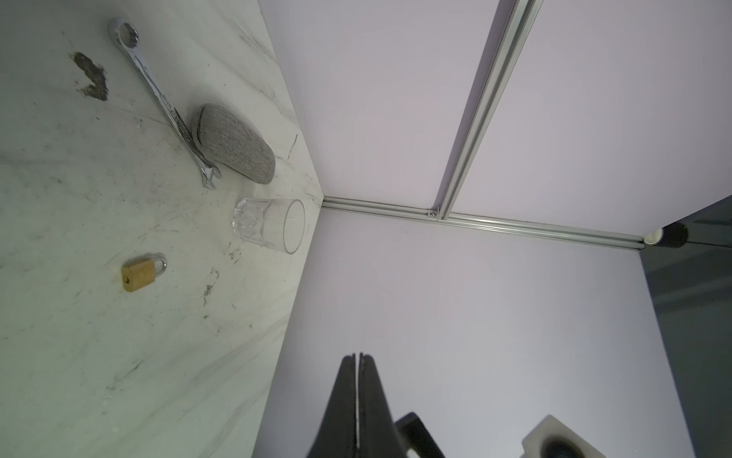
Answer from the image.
### Does pixel 135,424 appear deeper in the image than pixel 632,310?
[A] No
[B] Yes
A

### Does pixel 531,207 appear deeper in the image than pixel 504,151?
[A] No
[B] Yes
B

### Does pixel 296,74 appear deeper in the image than pixel 644,385?
[A] Yes
[B] No
B

### How far is pixel 296,74 from pixel 135,424?
[A] 55 in
[B] 21 in
[C] 34 in
B

### Find the distance between pixel 91,129 and the camera.
[A] 8 in
[B] 13 in
A

### Find the distance between pixel 91,129 and pixel 504,151.
[A] 14 in
[B] 25 in
B

### I'd like to know the distance between pixel 531,207 and pixel 644,385.
[A] 36 in
[B] 18 in
B

